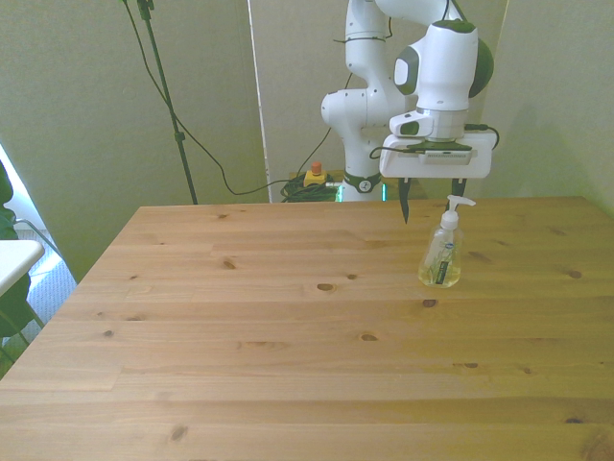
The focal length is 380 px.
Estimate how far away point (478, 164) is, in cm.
68.3
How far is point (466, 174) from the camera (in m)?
0.692
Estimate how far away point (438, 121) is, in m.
0.630
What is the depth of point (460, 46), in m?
0.579
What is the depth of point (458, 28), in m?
0.578
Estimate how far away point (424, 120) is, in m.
0.637
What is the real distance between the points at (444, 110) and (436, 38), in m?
0.111
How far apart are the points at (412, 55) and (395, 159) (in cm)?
17.8
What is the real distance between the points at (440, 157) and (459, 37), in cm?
19.2
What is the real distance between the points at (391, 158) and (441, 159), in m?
0.089
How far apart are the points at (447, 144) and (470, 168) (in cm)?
7.0
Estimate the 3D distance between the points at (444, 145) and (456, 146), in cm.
2.8
